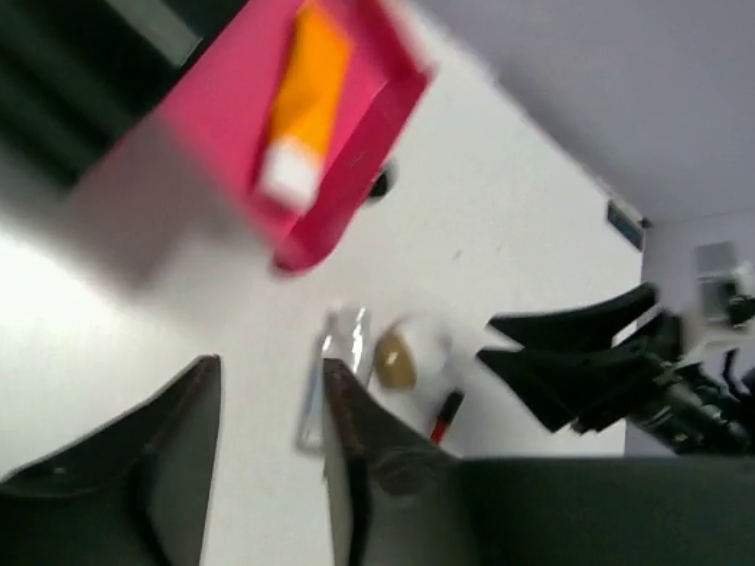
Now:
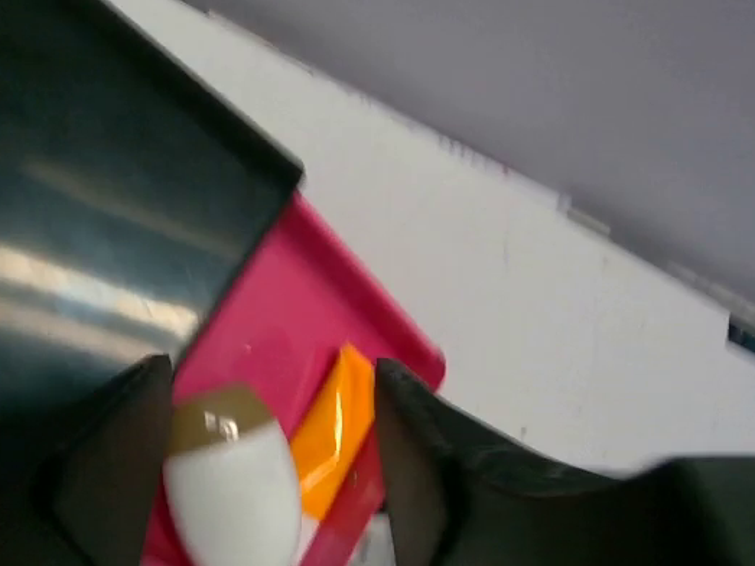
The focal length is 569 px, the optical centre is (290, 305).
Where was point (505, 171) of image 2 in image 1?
[452, 31]
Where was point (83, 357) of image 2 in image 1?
out of view
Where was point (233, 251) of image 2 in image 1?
out of view
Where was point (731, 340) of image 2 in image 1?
[608, 219]
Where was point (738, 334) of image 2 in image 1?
[613, 215]
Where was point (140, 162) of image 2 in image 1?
out of view
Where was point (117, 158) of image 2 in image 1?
out of view
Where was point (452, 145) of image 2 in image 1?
[407, 2]
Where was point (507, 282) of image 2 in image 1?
[448, 127]
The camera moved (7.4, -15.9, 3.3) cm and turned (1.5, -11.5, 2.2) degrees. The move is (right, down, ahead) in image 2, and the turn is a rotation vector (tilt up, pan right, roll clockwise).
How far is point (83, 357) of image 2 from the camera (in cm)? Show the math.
Match in image 1: out of view, so can't triangulate
Depth ≈ 20.0 cm
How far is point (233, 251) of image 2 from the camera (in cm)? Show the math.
Match in image 1: out of view, so can't triangulate
Depth ≈ 22.6 cm
